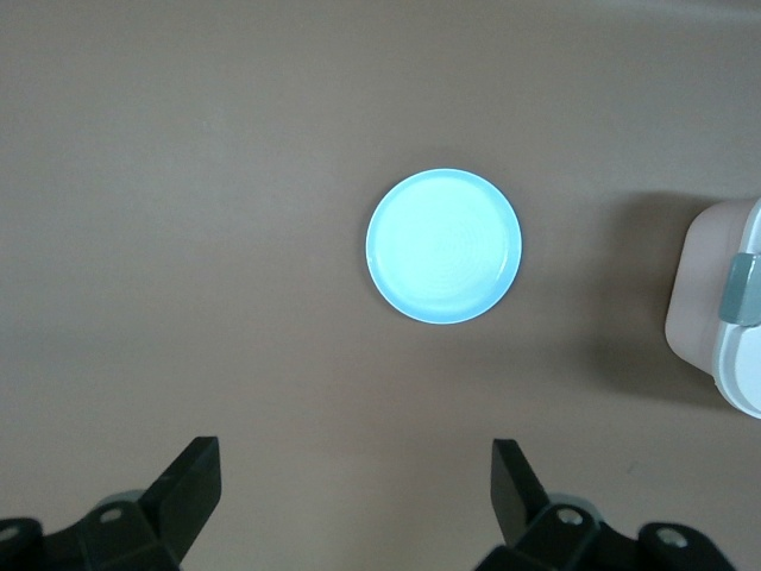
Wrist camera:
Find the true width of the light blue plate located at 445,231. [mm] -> about 186 millimetres
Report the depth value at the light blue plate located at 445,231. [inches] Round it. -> about 22 inches
